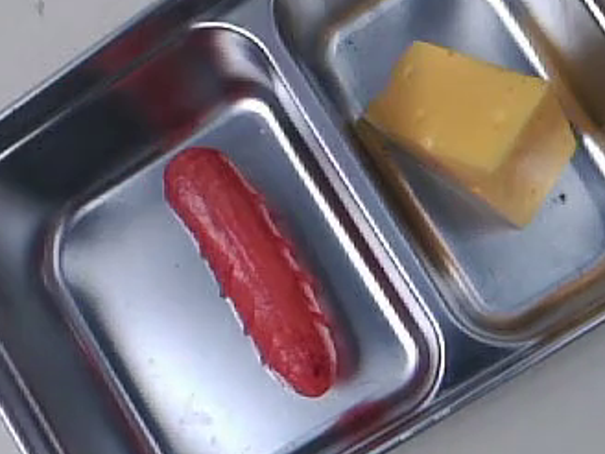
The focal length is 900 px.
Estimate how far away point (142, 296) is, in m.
0.342
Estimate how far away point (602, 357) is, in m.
0.316
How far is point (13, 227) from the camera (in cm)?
32.3
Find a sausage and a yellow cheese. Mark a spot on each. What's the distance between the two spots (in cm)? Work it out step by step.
Sausage: at (270, 290), depth: about 31.0 cm
Yellow cheese: at (487, 124), depth: about 28.5 cm
Difference across the image: about 8.5 cm
Depth difference = 31.0 - 28.5 = 2.5 cm
Straight-line distance = sqrt(difference across the image^2 + depth difference^2) = sqrt(8.5^2 + 2.5^2) = 8.9 cm
